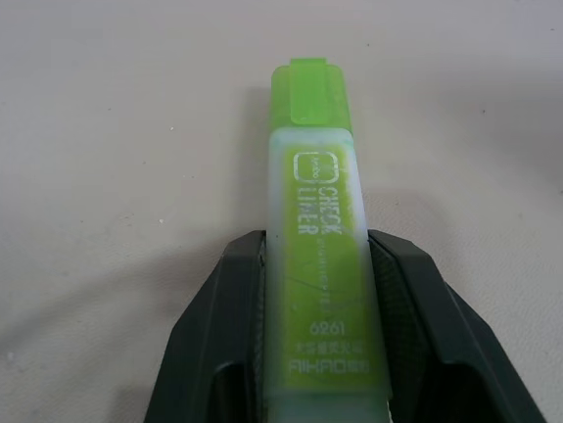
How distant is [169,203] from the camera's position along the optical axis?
122 mm

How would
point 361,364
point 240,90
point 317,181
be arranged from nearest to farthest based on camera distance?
point 361,364 → point 317,181 → point 240,90

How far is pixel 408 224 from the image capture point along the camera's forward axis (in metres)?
0.11

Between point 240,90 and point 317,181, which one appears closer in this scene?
point 317,181

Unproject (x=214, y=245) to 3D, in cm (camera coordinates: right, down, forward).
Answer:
(-1.9, 1.0, 11.1)

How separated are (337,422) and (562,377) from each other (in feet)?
0.21

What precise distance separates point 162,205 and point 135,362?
47 mm

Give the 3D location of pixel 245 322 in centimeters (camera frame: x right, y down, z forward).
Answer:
(-0.6, 1.8, 6.4)

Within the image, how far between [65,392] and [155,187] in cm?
6.2

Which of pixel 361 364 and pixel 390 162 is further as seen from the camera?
pixel 390 162

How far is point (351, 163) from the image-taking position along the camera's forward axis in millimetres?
111

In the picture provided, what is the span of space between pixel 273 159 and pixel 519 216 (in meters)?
0.08

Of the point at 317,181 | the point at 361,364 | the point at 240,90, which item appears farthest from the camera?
the point at 240,90

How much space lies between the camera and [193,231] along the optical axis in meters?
0.12

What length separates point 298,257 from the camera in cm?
8.8

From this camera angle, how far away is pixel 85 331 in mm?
102

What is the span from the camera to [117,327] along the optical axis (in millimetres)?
102

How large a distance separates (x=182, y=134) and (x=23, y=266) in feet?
0.21

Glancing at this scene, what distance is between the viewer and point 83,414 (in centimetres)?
9.1

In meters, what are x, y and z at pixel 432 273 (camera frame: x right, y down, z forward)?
(0.028, 0.012, 0.071)

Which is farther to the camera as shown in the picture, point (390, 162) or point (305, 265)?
point (390, 162)

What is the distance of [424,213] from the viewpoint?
0.12 meters
